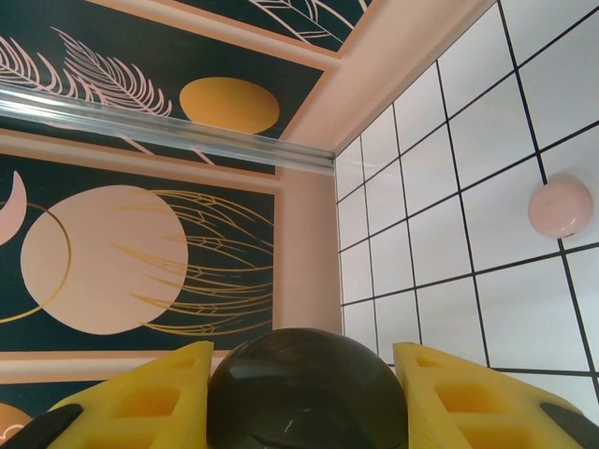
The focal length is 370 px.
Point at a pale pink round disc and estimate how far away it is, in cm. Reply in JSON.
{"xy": [560, 208], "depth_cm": 31.6}
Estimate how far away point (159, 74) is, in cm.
58.3
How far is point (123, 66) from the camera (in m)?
0.567
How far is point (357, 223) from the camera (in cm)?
65.8
